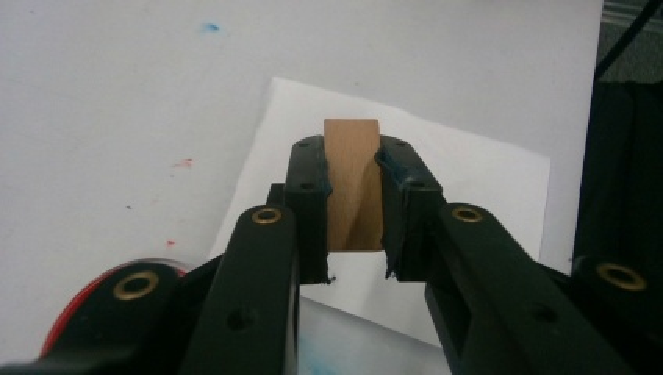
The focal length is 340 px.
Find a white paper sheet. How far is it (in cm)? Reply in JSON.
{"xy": [491, 175], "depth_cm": 17.0}
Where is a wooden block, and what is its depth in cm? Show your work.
Location: (351, 135)
Opposite edges: (351, 120), (355, 249)
Apparent size = √((355 - 351)² + (249 - 120)²) = 129 px
Real size ≈ 3.9 cm
Distance = focal length × real size / apparent size = 340 × 3.9 / 129 = 10.3 cm
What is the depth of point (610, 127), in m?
0.205
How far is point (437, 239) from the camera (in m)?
0.079
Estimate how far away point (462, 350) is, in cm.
6.8
